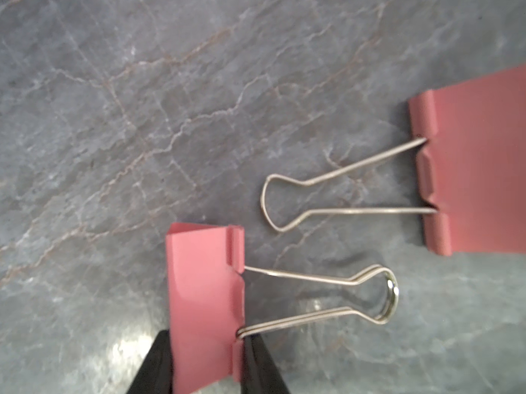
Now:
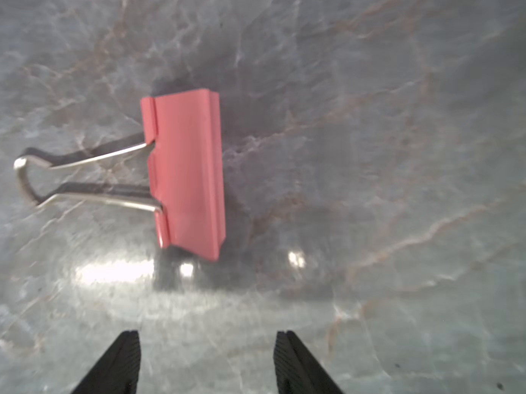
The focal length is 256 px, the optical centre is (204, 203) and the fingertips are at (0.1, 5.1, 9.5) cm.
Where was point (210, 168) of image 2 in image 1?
out of view
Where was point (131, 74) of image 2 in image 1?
[385, 78]
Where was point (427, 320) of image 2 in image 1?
out of view
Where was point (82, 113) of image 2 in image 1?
[331, 124]
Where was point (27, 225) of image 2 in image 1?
[261, 255]
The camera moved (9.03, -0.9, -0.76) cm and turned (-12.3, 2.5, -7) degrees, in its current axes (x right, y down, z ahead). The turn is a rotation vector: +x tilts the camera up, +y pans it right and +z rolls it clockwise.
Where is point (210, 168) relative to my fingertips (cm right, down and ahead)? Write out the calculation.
Match in image 1: out of view, so can't triangulate
Depth ≈ 7.9 cm
Right of the camera = (x − centre x) × depth / focal length = (210 − 204) × 7.9 / 256 = 0.2 cm
Down from the camera = (y − centre y) × depth / focal length = (168 − 203) × 7.9 / 256 = -1.1 cm
Offset = (right, down, depth) − fingertips = (0.2, -1.1, 7.9) − (0.1, 5.1, 9.5) = (0.1, -6.2, -1.6) cm
Would closing now pinch that exact spot? no
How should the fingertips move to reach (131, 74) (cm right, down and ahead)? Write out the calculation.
Match in image 1: (385, 78)
Lens distortion: small
Without the rotation = (385, 78) rotated by (12.3, -2.5, 7) degrees = (409, 33)
Shift in x = 409 − 131 = 278 px
Pixels from centre = 409 − 204 = 205 px
Depth = (focal length × move right − pixels from centre × move ahead) / shift = (256 × 9.03 − 205 × (-0.76)) / 278 = (2311.68 − (-155.8)) / 278 = 2467.48 / 278 = 8.9 cm
Right of the camera ≈ -2.6 cm
Down from the camera ≈ -4.2 cm
Offset = (right, down, depth) − fingertips = (-2.6, -4.2, 8.9) − (0.1, 5.1, 9.5) = (-2.7, -9.3, -0.6) cm
Would closing now pinch that exact spot? no
